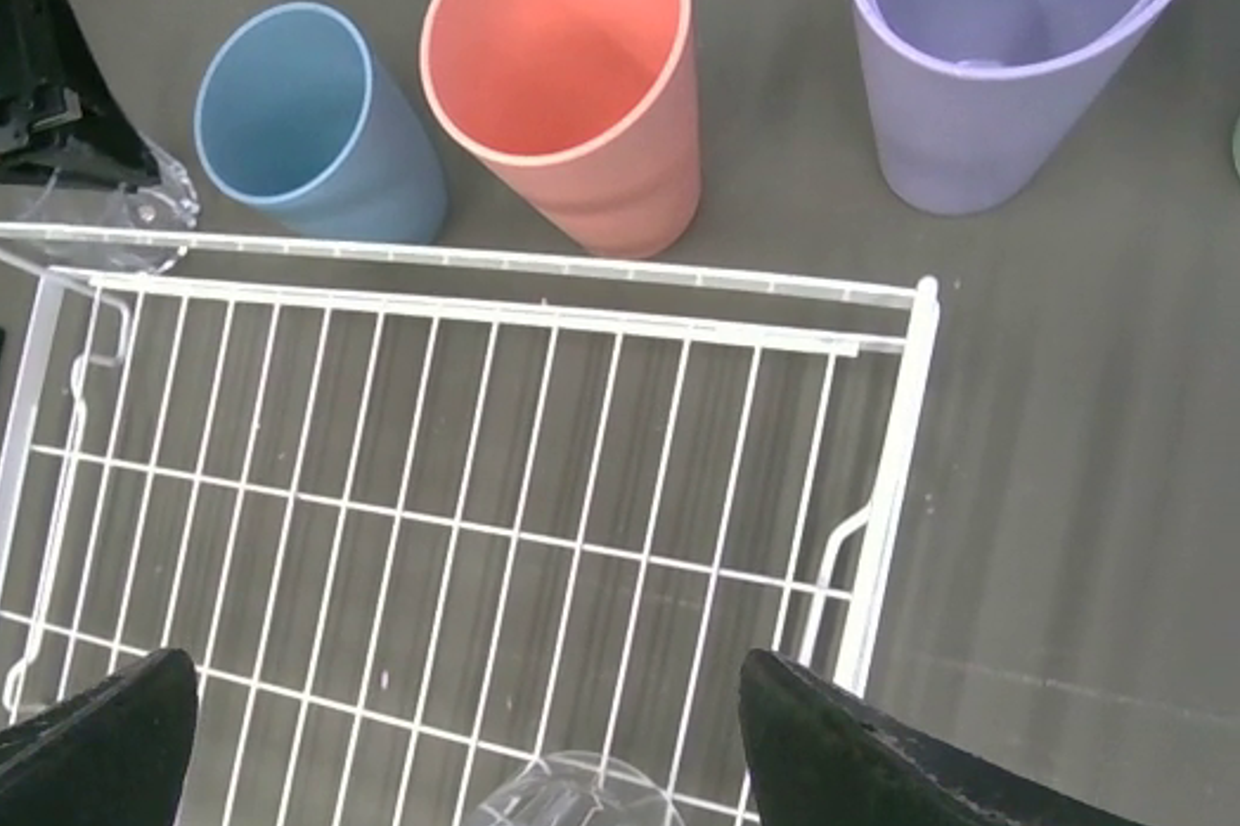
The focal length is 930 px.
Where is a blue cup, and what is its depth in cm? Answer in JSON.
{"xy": [308, 133], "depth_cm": 40.3}
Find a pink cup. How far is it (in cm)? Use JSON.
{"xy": [554, 67], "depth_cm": 35.2}
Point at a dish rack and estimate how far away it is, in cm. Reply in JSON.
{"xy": [467, 512], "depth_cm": 42.0}
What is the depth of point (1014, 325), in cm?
34.8
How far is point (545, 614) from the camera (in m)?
0.403
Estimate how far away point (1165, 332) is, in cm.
33.0
